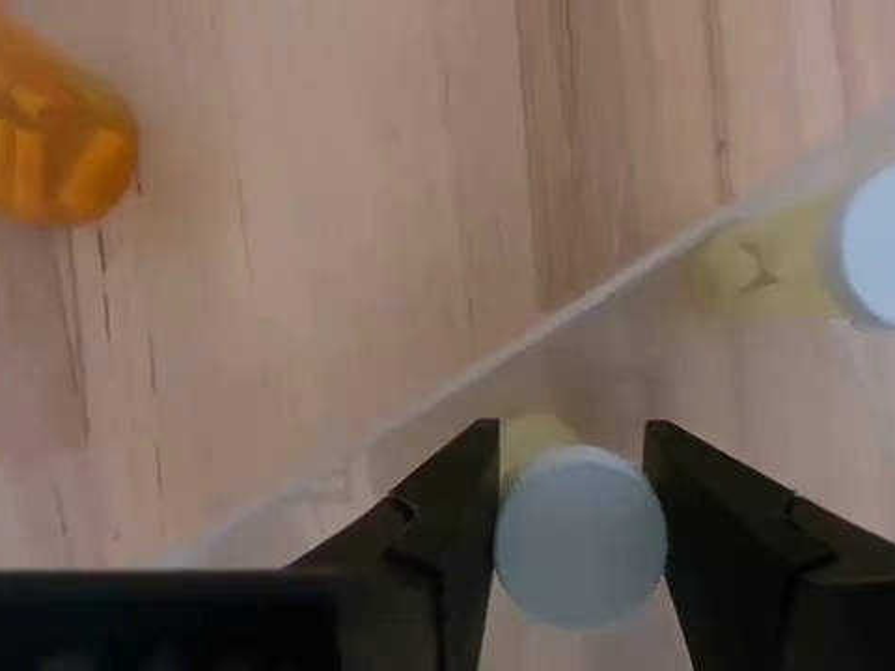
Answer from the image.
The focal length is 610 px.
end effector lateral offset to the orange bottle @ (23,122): Left 4 in
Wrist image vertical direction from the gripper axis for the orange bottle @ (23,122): Up
